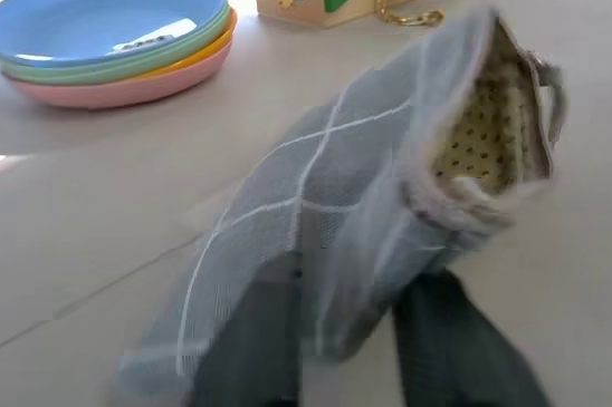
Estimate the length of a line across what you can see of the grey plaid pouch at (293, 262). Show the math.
Physical size: about 15.0 cm
Opposite edges: (136, 392), (539, 61)
Size in pixels = sqrt((539 - 136)^2 + (392 - 61)^2) = 522 px
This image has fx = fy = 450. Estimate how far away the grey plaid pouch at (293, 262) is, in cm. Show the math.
Depth = focal length * physical size / size in pixels = 450 * 15.0 / 522 = 12.9 cm
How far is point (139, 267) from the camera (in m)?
0.197
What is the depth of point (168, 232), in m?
0.214
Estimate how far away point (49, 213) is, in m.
0.233
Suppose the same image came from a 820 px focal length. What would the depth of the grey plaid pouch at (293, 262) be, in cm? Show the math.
Depth = focal length * physical size / size in pixels = 820 * 15.0 / 522 = 23.6 cm
